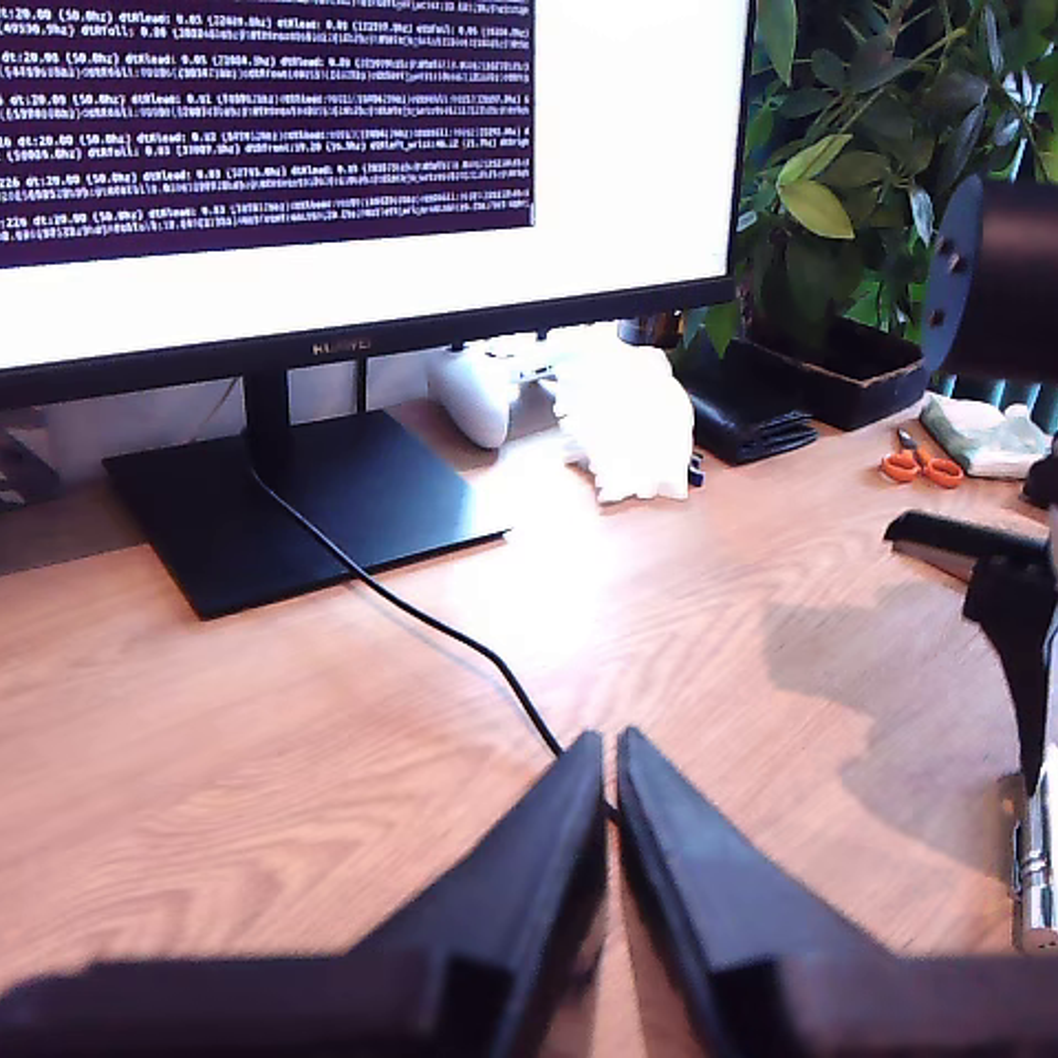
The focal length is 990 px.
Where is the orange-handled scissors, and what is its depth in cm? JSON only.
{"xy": [909, 461], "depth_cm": 71.3}
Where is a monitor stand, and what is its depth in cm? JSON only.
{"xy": [355, 472], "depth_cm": 62.7}
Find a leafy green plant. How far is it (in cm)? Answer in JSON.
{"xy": [884, 100], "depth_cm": 68.0}
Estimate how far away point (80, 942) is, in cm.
33.7
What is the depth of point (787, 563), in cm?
59.6
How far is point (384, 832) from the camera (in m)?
0.390
